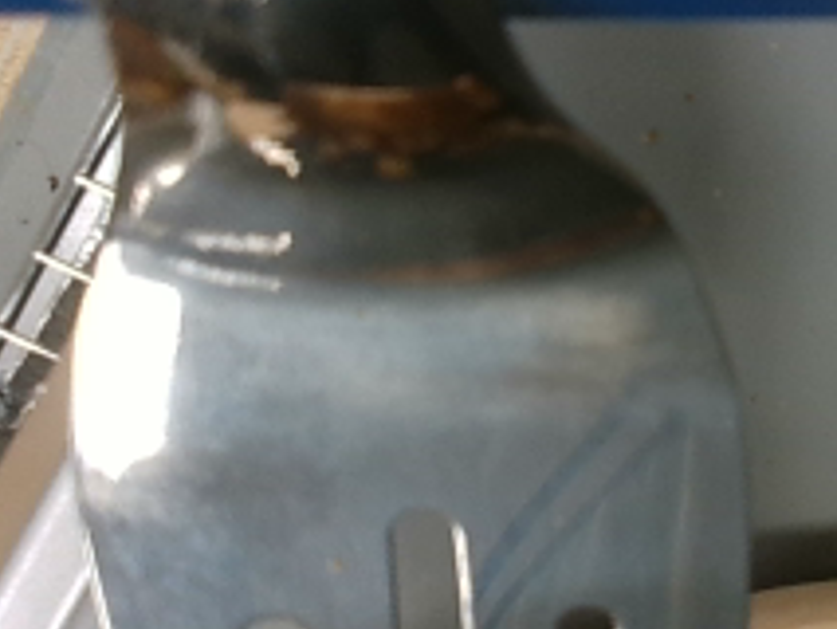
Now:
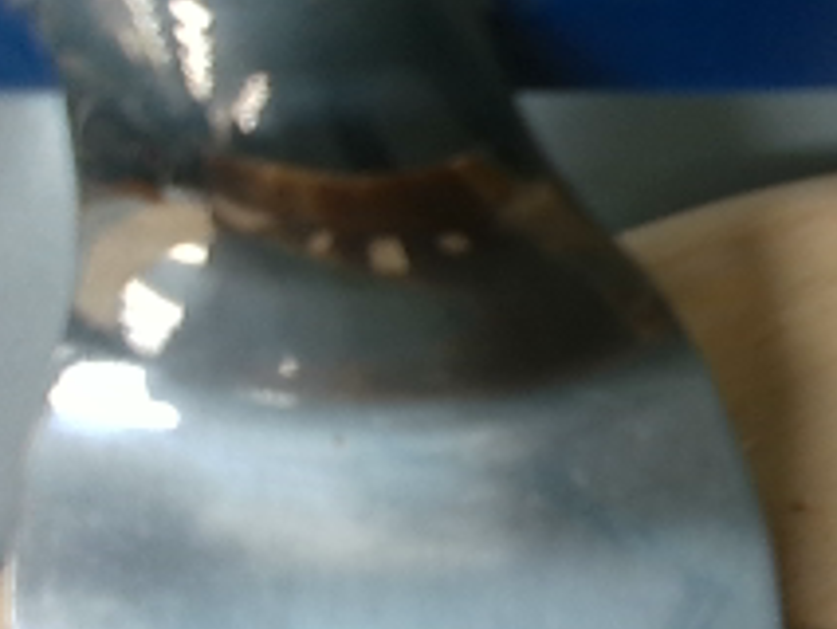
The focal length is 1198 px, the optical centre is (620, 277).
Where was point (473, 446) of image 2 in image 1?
moved
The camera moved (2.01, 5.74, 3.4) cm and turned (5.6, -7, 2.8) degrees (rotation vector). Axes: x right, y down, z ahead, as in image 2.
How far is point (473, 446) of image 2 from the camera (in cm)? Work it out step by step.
In image 1: it moved, so can't triangulate
Depth ≈ 7.5 cm
